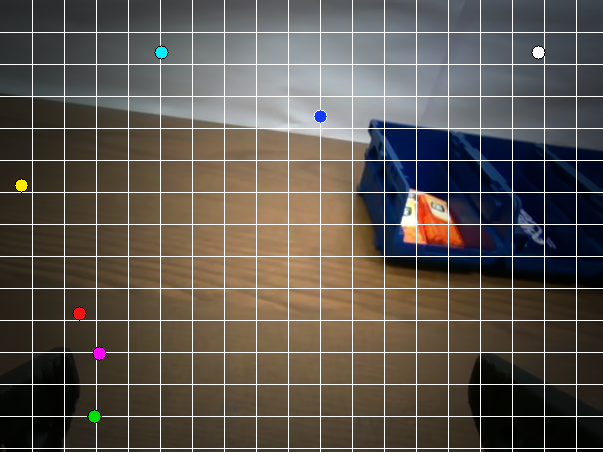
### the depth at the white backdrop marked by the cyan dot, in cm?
53.0

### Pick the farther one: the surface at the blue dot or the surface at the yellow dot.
surface at the blue dot

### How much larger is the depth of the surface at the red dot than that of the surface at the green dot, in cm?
5.4

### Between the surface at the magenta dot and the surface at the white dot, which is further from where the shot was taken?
surface at the white dot

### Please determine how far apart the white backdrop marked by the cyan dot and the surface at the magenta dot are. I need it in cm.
42.4

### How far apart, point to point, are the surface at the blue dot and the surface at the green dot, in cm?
47.7

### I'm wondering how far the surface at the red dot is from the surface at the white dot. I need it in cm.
60.4

